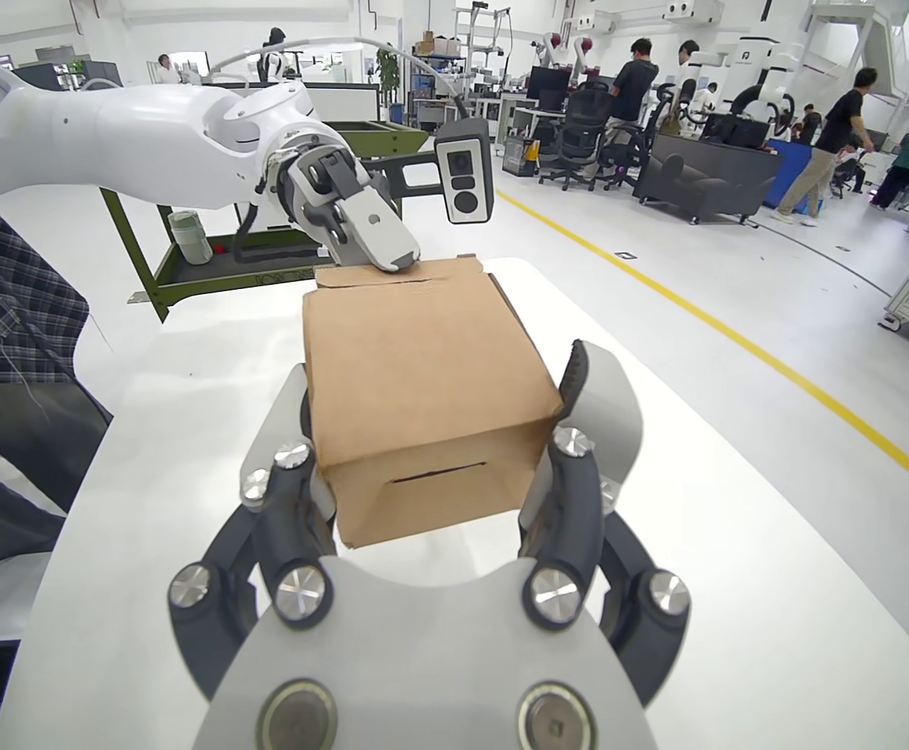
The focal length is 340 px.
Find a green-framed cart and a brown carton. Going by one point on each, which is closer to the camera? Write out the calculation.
Green-framed cart: pixel (279, 269), depth ≈ 99.4 cm
Brown carton: pixel (434, 399), depth ≈ 10.3 cm
Depths: 10.3 < 99.4
Closer to the camera: brown carton
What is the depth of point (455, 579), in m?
0.234
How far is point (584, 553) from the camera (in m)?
0.061
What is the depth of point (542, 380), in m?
0.106
